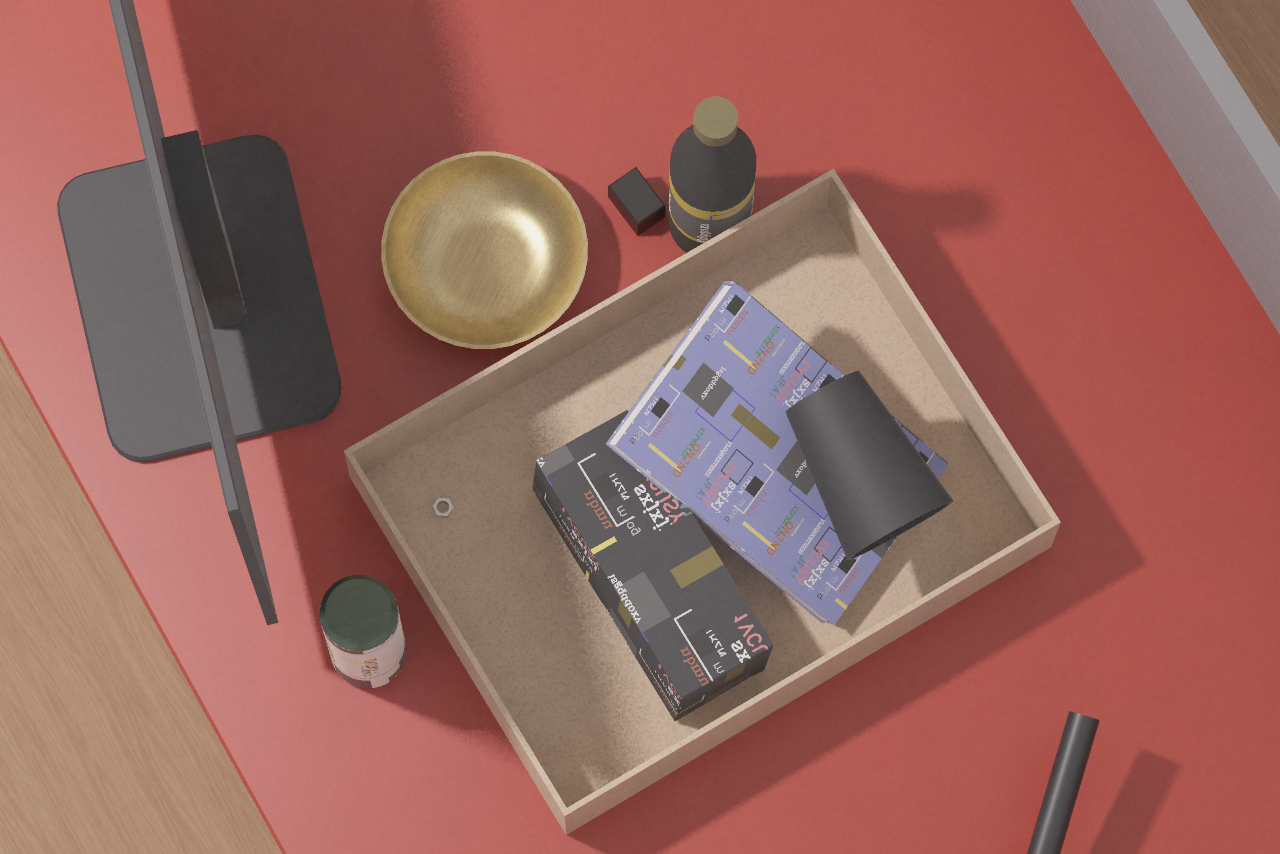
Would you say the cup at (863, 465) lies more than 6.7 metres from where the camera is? no
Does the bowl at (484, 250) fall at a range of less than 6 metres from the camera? yes
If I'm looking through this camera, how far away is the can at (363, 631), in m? around 3.11 metres
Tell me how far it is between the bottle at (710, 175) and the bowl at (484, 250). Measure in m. around 0.23 metres
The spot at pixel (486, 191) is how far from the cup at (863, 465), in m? around 0.37 metres
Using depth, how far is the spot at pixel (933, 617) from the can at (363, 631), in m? around 0.42 metres
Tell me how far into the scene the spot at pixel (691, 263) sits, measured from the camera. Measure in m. around 3.26 metres
